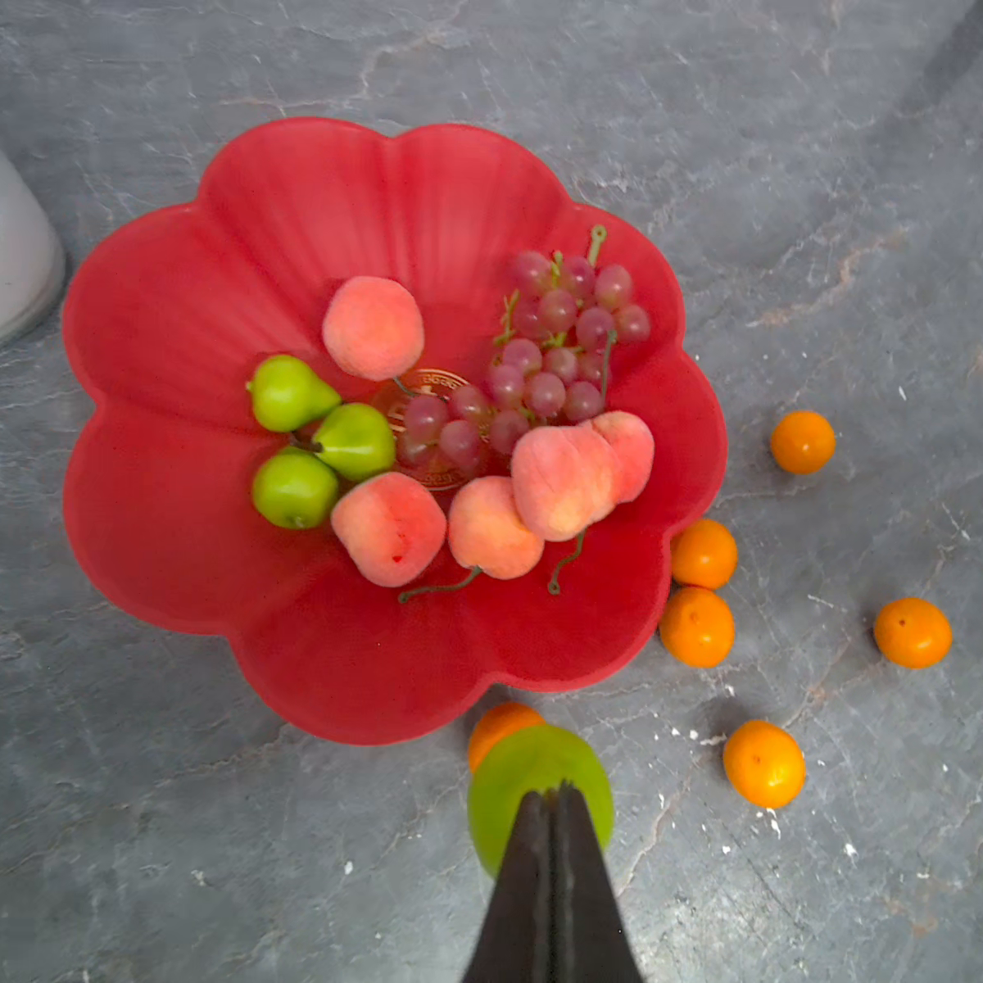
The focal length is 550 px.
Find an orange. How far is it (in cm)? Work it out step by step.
Pixel: (763, 759)
Edge pixels: (740, 793), (789, 735)
Span in pixels = sqrt((789 - 740)**2 + (793 - 735)**2) = 76 px
True span ~ 3.1 cm
Distance from the camera = focal length * true span / span in pixels = 550 * 3.1 / 76 = 22.4 cm
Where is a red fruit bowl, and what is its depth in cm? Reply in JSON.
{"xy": [206, 284], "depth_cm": 22.7}
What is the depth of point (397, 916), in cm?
20.5
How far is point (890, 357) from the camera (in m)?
0.36
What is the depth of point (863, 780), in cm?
26.6
